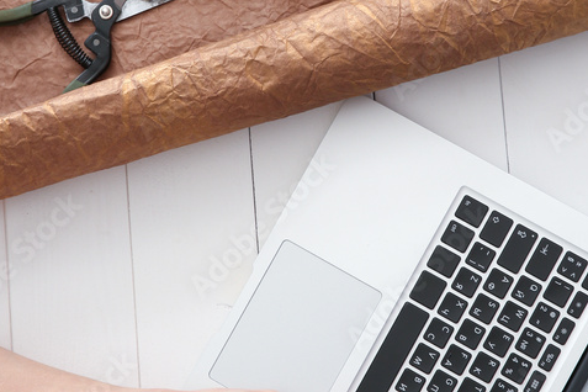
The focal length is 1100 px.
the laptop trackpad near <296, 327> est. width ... 10 centimetres
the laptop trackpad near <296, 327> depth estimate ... 73 centimetres
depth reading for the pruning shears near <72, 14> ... 75 centimetres
